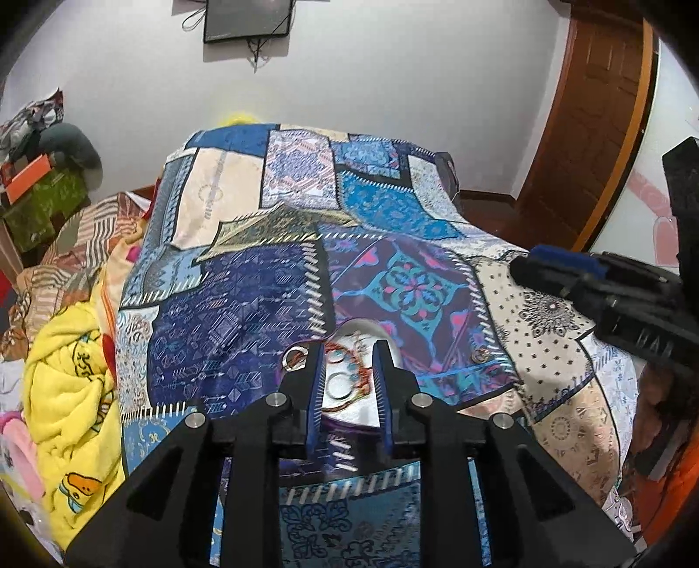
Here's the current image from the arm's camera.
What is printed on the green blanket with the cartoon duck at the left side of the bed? The blanket with the cartoon duck is yellow, not green.
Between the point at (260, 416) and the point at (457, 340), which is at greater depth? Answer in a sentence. Between the point at (260, 416) and the point at (457, 340), the object deeper in the scene is the point at (457, 340).
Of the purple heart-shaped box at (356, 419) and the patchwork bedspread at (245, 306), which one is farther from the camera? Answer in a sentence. Of the patchwork bedspread at (245, 306) and the purple heart-shaped box at (356, 419), the one farther from the camera is the patchwork bedspread.
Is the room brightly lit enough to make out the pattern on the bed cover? Yes, the room is well lit and the pattern on the bed cover is clear.
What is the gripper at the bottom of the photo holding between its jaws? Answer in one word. Nothing
